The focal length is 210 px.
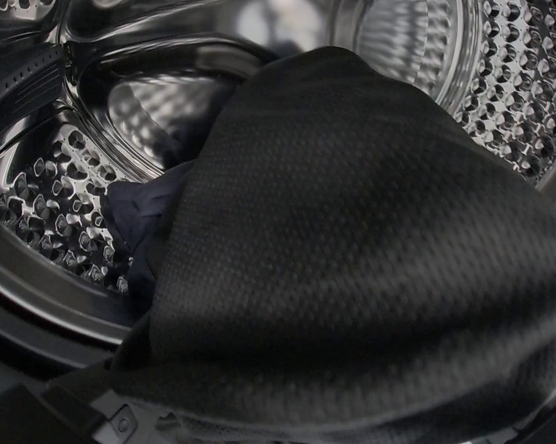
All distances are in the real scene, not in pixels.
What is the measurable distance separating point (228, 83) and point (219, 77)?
0.037ft

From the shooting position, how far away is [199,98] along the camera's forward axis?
19.2 centimetres

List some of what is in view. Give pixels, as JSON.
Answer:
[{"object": "black garment", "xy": [365, 251]}, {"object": "drum", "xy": [524, 61]}]

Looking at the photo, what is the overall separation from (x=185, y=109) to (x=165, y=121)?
0.031m

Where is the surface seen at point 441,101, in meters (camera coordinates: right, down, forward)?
(0.224, -0.172, 0.208)

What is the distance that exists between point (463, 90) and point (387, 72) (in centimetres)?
12.4

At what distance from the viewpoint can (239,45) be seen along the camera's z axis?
15.5 centimetres

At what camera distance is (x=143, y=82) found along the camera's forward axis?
176 mm

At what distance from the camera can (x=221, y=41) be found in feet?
0.494

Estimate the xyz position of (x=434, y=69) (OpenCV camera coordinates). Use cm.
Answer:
(20.2, -20.6, 18.5)

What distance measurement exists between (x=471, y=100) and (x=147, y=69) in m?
0.393

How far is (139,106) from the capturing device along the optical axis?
19.4cm

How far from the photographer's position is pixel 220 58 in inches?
6.42

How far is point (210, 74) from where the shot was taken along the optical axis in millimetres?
175

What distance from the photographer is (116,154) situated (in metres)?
0.215
